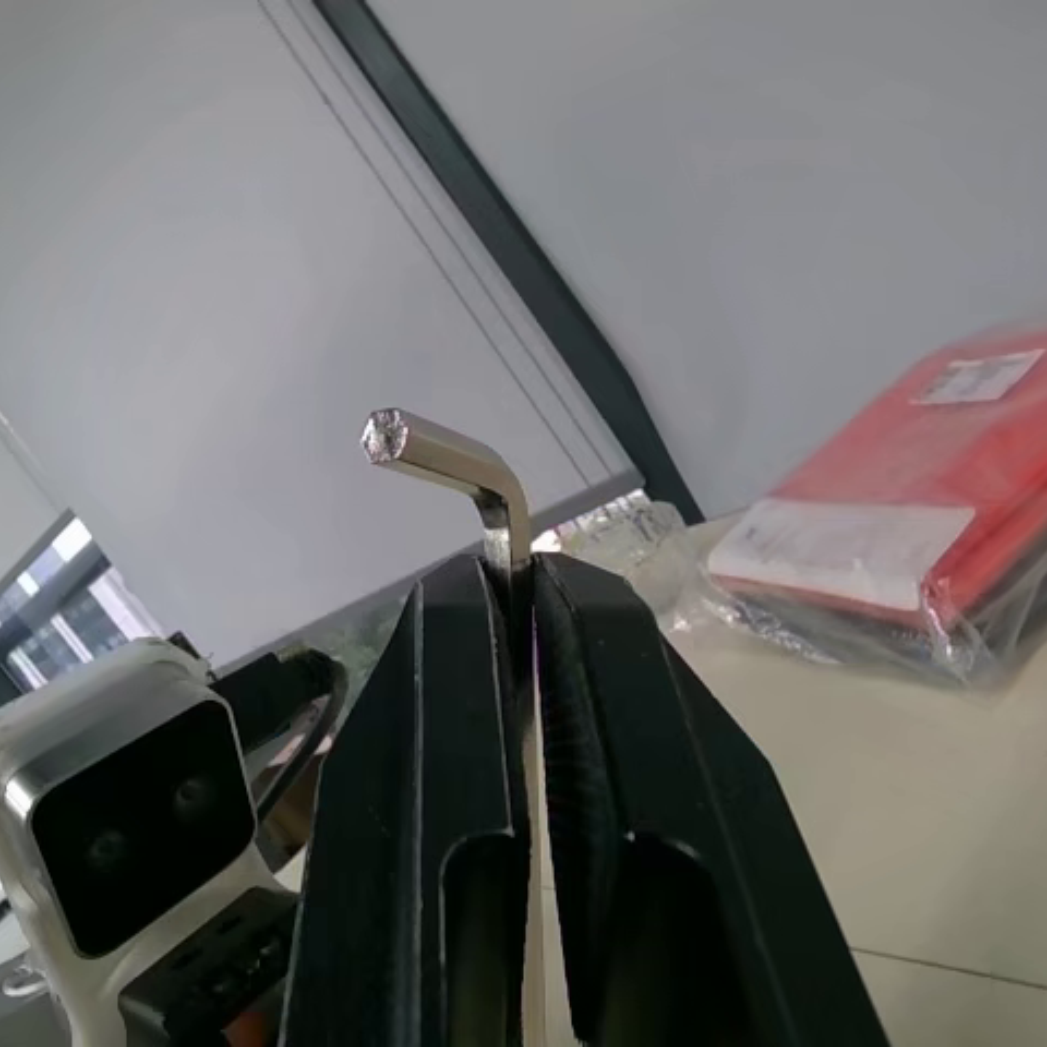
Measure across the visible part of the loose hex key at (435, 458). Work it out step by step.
Physical size ≈ 2.2 cm
Edges: (376, 410), (531, 537)
Size in the image = √((531 - 376)² + (537 - 410)²) = 200 px
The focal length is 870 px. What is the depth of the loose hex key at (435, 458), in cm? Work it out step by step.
Depth = focal length × physical size / size in the image = 870 × 2.2 / 200 = 9.6 cm
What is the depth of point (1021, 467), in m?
0.374
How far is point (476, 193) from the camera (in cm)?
100.4
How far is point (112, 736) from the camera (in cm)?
14.8
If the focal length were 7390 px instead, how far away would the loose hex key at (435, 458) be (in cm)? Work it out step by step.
Depth = focal length × physical size / size in the image = 7390 × 2.2 / 200 = 81.3 cm
